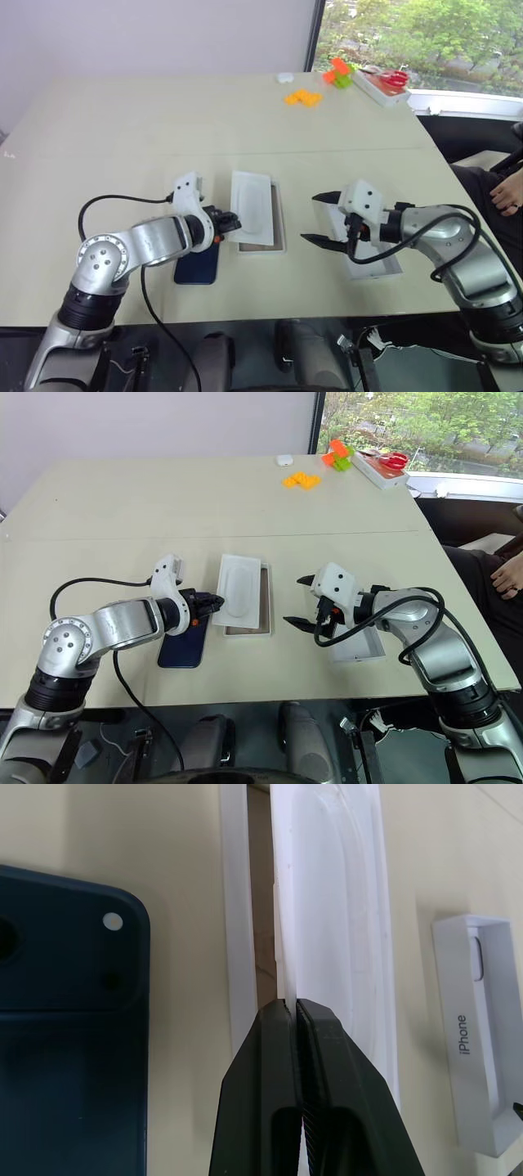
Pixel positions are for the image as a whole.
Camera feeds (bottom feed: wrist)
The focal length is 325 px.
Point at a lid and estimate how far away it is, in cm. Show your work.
Position in the image: (479, 1054)
Edge pixels: (469, 915), (499, 1156)
Apparent size = √((499 - 469)² + (1156 - 915)²) = 243 px
True size ≈ 18.5 cm
Depth = focal length × true size / apparent size = 325 × 18.5 / 243 = 24.7 cm
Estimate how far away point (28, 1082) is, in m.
0.093
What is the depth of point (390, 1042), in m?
0.178
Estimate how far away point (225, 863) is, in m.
0.139
